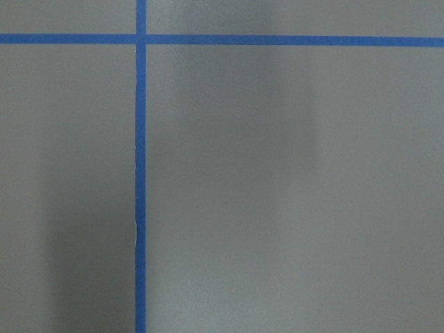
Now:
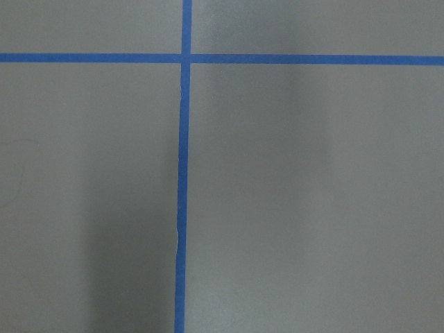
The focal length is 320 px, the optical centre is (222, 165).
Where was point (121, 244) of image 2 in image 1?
[76, 239]
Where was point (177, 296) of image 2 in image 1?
[138, 291]
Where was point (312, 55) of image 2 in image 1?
[275, 36]
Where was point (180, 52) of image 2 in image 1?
[134, 32]
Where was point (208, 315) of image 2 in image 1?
[170, 309]
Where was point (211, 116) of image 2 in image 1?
[170, 100]
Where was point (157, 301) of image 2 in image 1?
[117, 297]
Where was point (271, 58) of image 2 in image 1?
[232, 39]
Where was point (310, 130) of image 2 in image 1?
[273, 114]
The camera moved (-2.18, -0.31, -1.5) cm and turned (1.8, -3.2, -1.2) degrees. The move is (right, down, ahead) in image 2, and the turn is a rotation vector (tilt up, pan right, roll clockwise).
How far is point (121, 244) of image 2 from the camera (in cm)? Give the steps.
In image 1: (76, 239)
Lens distortion: small
Without the rotation = (76, 239) rotated by (-1.8, 3.2, 1.2) degrees = (94, 245)
Disparity in x = 94 - 121 = -27 px
Pixels from centre = 94 - 222 = -128 px
Depth = (focal length * move right - pixels from centre * move ahead) / disparity = (320 * (-2.18) - (-128) * (-1.5)) / (-27) = (-697.6 - 192) / (-27) = -889.6 / (-27) = 32.9 cm
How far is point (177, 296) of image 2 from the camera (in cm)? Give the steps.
In image 1: (138, 291)
Lens distortion: small
Without the rotation = (138, 291) rotated by (-1.8, 3.2, 1.2) degrees = (153, 299)
Disparity in x = 153 - 177 = -24 px
Pixels from centre = 153 - 222 = -69 px
Depth = (focal length * move right - pixels from centre * move ahead) / disparity = (320 * (-2.18) - (-69) * (-1.5)) / (-24) = (-697.6 - 103.5) / (-24) = -801.1 / (-24) = 33.4 cm
